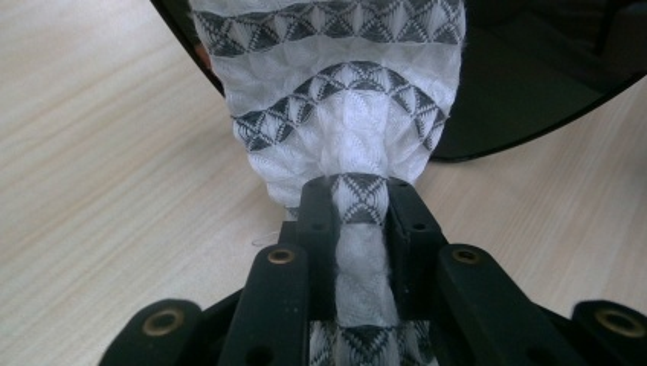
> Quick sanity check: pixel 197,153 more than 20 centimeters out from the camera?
no
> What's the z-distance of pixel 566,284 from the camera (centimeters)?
16.7 centimeters
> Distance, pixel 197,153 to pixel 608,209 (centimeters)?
22.9 centimeters
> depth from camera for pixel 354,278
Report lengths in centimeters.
7.8 centimeters
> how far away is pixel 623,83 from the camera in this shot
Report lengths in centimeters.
12.6 centimeters
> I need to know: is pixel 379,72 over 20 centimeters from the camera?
no
